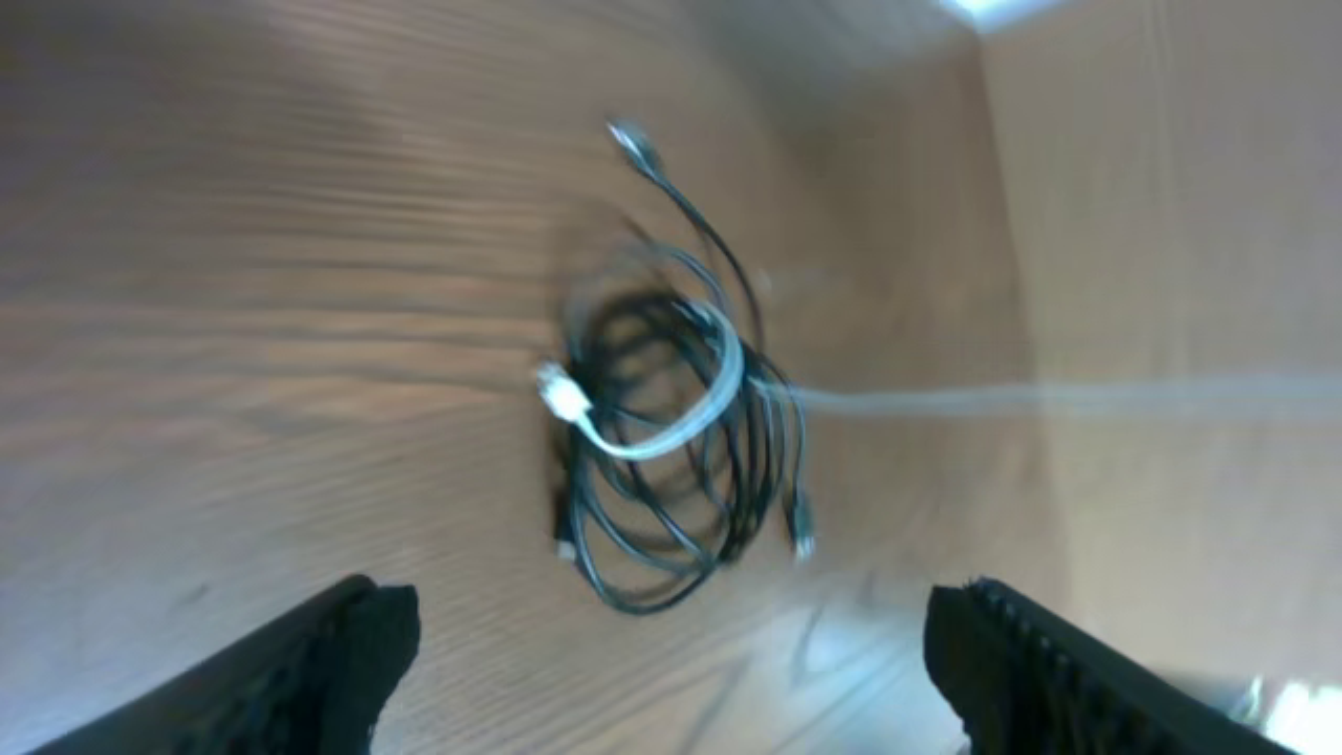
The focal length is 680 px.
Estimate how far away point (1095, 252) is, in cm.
80.4
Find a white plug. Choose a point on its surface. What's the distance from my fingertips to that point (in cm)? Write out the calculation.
Where the fingertips would meet: pixel (669, 620), depth: about 9.5 cm
White plug: pixel (567, 399), depth: about 32.8 cm
Ahead = object depth - fingertip depth = 32.8 - 9.5 = 23.3 cm
Right of the fingertips: about -5.1 cm
Down from the fingertips: about -2.4 cm
Straight-line distance = sqrt(ahead^2 + right^2 + down^2) = sqrt(23.3^2 + (-5.1)^2 + (-2.4)^2) = 24.0 cm
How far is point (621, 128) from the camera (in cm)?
37.6
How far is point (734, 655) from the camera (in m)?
0.400
